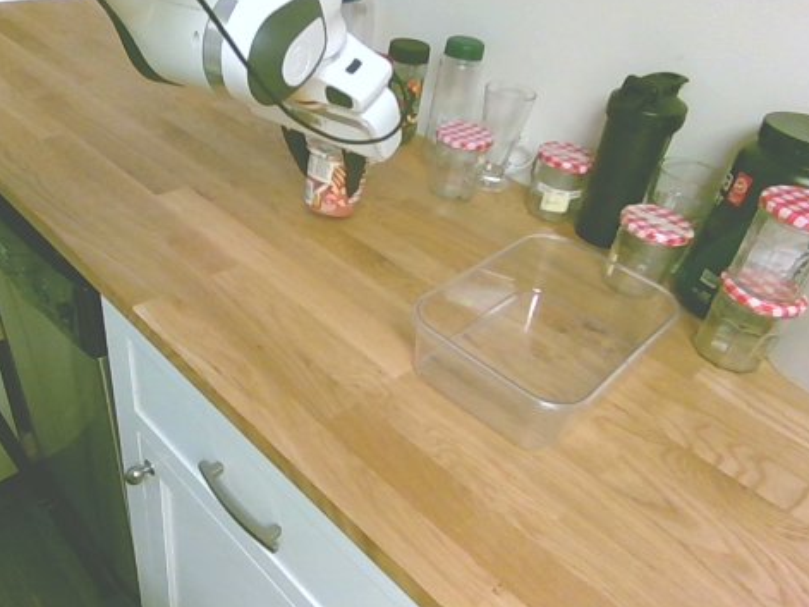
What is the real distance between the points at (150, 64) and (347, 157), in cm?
25.8
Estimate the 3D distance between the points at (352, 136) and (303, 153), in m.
0.115
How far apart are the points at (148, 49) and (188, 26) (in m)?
0.048
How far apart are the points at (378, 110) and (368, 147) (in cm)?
5.2
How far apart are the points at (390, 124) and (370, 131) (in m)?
0.024
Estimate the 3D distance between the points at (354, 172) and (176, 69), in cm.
26.7
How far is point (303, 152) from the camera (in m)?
0.841
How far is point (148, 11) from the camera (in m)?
0.586
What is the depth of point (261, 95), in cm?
58.9
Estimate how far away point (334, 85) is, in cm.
67.4
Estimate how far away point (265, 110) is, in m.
0.802
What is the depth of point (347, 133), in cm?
74.4
